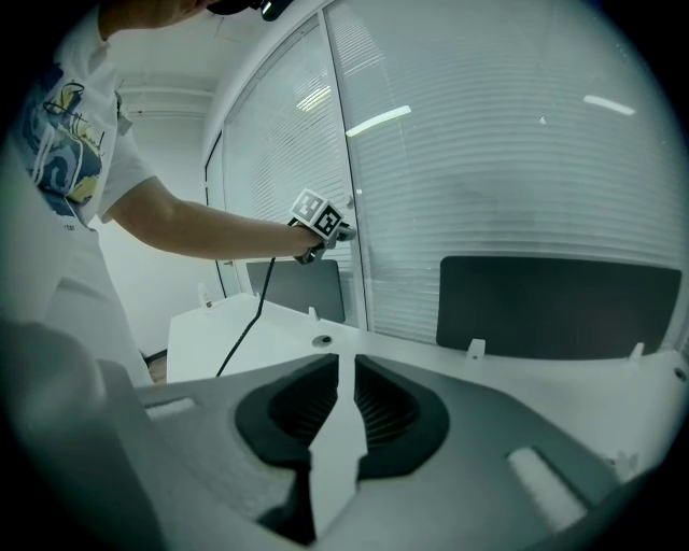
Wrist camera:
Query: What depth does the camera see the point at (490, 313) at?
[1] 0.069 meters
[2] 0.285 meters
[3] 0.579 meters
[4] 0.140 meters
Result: 2
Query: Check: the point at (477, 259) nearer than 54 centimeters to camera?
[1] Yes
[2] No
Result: 1
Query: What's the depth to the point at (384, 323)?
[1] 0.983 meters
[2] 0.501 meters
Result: 2
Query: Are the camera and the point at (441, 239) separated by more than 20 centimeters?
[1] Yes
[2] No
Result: 1
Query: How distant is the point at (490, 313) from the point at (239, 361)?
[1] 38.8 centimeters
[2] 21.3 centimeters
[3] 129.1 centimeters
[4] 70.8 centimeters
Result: 4
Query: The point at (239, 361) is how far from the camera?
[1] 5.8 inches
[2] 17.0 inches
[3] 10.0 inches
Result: 2
